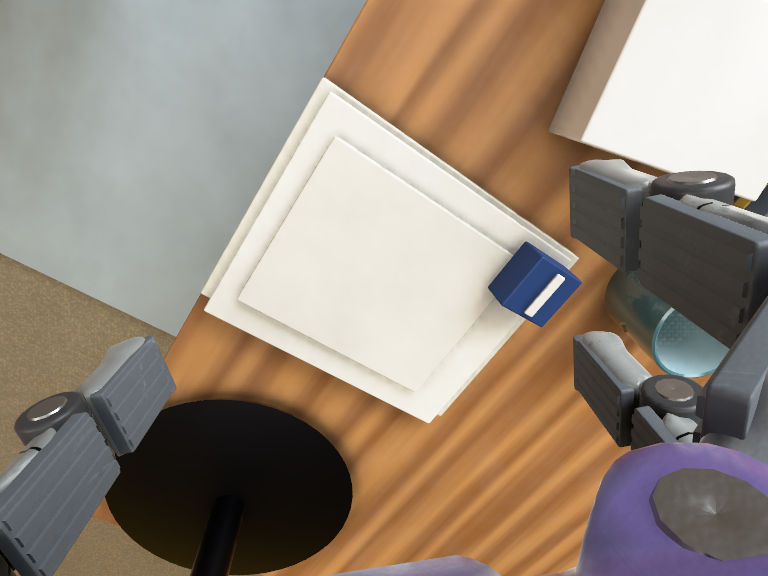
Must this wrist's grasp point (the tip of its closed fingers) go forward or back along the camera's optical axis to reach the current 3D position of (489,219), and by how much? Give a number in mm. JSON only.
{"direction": "forward", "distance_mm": 264}

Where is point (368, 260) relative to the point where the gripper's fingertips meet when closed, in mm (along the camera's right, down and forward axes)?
(-8, -36, 266)

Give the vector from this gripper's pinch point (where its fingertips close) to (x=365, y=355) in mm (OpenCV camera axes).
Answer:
(-12, 54, 307)

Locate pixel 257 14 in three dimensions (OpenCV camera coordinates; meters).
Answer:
(-0.271, -0.586, 1.004)

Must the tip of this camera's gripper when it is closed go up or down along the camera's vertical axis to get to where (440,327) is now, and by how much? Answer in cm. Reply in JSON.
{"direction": "down", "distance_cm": 2.6}

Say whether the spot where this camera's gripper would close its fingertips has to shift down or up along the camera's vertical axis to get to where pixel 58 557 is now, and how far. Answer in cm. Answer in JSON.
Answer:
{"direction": "down", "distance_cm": 4.4}

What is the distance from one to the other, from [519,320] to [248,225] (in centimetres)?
27.3

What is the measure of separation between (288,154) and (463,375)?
0.272 metres

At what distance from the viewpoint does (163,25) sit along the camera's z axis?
3.286 ft

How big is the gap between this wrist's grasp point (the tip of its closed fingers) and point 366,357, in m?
0.313

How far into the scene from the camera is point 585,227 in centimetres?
12.5

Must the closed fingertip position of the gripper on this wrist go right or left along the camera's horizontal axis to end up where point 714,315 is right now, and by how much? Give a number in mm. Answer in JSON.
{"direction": "right", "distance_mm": 63}

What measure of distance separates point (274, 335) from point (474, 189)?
0.749 ft

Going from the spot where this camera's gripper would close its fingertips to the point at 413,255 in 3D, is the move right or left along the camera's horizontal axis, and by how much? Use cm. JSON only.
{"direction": "right", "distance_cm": 3.2}

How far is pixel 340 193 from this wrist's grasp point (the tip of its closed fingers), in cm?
25.7

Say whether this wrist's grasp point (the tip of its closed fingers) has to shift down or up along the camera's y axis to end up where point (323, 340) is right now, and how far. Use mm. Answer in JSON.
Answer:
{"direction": "down", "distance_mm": 38}

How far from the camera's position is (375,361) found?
45.7 cm

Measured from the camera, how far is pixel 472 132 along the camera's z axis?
0.400 metres

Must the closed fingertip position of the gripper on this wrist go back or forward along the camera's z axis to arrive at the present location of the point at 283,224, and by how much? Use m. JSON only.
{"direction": "forward", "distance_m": 0.247}

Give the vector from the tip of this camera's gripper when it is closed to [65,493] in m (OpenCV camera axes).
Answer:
(-0.063, 0.033, -0.045)
